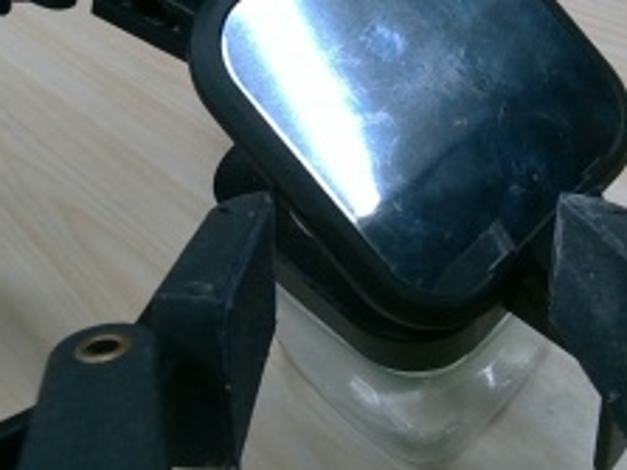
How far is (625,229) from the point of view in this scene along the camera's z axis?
0.260 ft

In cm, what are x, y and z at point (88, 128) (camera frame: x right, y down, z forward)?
(-10.5, -5.1, 29.4)

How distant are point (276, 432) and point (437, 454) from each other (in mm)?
49

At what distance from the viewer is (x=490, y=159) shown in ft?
0.392

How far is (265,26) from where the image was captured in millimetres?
113

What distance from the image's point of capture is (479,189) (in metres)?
0.118

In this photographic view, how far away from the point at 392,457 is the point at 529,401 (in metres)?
0.045

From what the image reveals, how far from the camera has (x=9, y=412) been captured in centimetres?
21.1

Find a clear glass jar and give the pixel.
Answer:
[414,403]

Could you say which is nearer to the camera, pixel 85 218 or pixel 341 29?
pixel 341 29

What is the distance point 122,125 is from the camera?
29.1 cm

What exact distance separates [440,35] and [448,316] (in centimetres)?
5.7

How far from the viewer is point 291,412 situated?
0.194m

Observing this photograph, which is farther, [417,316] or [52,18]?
[52,18]

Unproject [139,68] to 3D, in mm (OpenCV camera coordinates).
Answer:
(-89, -85, 316)

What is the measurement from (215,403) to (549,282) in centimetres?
5.6

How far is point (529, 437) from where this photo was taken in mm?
177

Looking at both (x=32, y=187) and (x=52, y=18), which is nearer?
(x=32, y=187)
